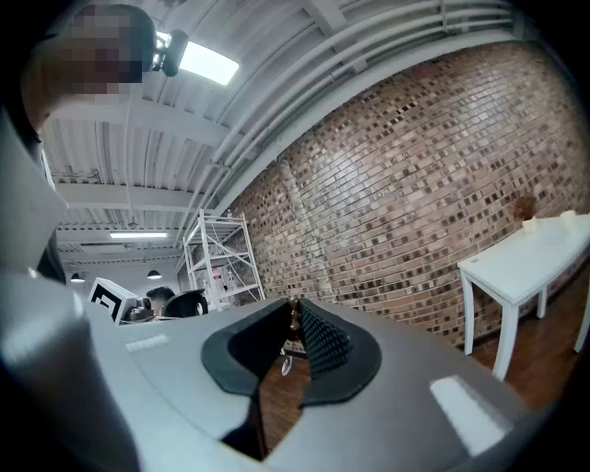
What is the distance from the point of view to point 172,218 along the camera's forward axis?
2892 millimetres

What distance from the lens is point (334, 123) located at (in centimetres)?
109.9

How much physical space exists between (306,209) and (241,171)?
146.7 cm

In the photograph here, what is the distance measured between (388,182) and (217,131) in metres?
1.91

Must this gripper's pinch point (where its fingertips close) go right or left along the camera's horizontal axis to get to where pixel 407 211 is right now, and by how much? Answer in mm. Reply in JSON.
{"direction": "right", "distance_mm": 780}

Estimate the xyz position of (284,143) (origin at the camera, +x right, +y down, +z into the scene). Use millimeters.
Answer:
(-127, -1043, 1473)

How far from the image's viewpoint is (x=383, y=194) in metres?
0.89

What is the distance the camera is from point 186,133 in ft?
3.50

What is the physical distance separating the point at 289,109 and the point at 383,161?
1021 millimetres

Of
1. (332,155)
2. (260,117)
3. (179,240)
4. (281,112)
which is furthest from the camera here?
(179,240)

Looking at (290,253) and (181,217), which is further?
(181,217)

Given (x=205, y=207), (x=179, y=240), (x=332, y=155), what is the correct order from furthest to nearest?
(x=179, y=240)
(x=205, y=207)
(x=332, y=155)

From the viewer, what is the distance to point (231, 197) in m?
2.19

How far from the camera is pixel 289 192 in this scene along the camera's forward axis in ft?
4.69

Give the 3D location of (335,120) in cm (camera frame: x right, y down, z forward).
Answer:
(38.0, -106.5, 109.1)

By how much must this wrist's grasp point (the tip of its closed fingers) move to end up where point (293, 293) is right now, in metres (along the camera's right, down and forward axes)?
(-0.010, 0.597, 1.287)

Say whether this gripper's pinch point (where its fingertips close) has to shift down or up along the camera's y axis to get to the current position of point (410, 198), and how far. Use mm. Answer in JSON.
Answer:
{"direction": "up", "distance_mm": 282}

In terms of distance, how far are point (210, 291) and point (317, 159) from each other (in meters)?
1.85

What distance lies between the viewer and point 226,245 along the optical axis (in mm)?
2328

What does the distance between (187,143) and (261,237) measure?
1.71 metres

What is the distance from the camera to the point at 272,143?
63.01 inches

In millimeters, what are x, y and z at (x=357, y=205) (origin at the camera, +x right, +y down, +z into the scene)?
(481, -209, 1017)

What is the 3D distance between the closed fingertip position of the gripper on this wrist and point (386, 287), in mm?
1083

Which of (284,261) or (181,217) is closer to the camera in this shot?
(284,261)

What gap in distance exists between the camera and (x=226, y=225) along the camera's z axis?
68.92 inches

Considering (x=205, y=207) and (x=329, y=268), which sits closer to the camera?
(x=329, y=268)

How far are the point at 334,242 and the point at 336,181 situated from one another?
0.53 m
